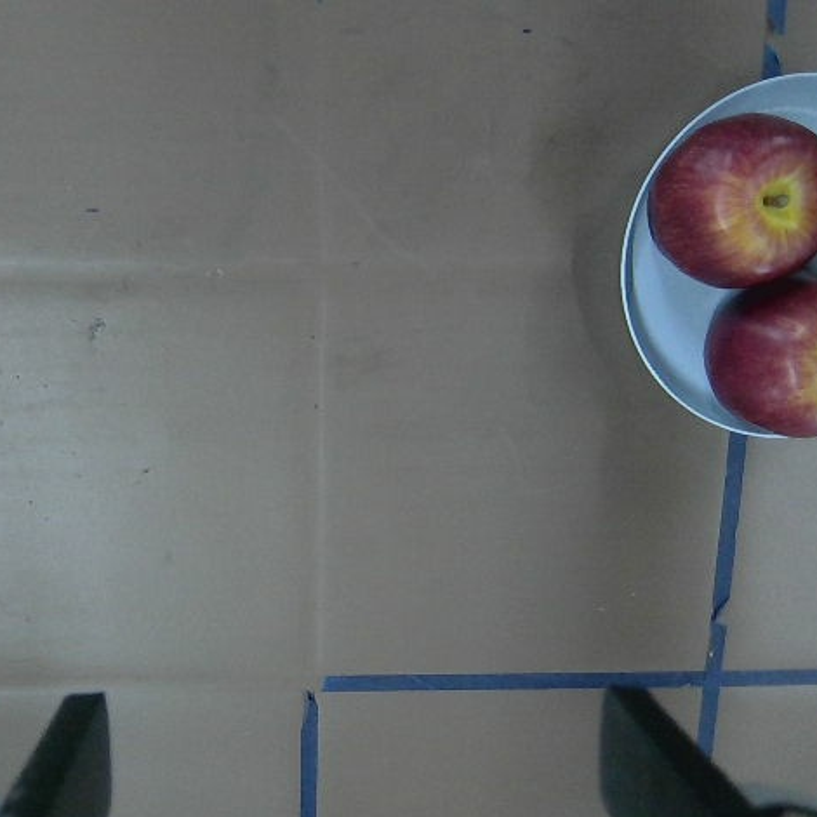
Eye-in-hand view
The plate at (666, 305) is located 34.9 centimeters from the end effector's fingertips.
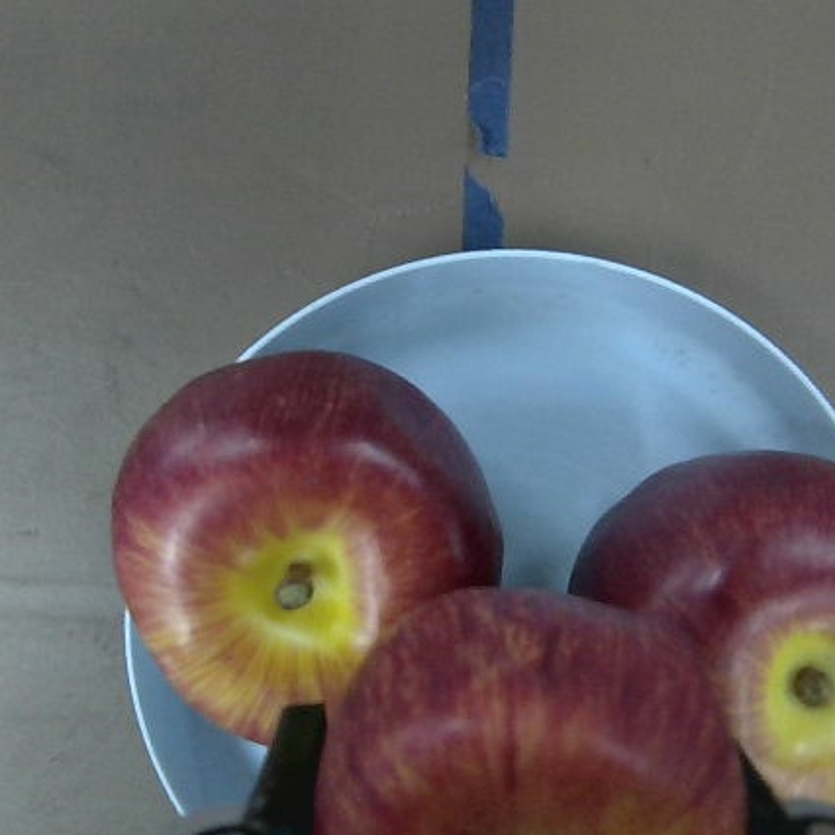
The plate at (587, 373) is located 9.6 centimeters from the end effector's fingertips.
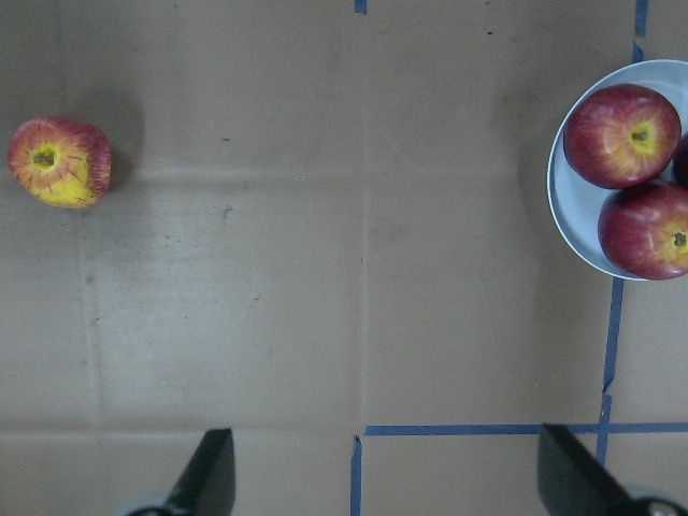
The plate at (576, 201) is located 35.3 centimeters from the end effector's fingertips.
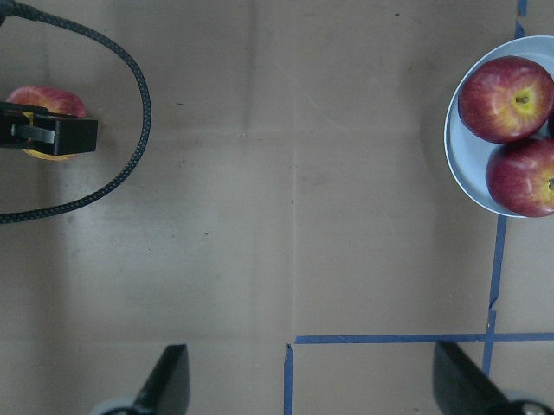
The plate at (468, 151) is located 34.9 centimeters from the end effector's fingertips.
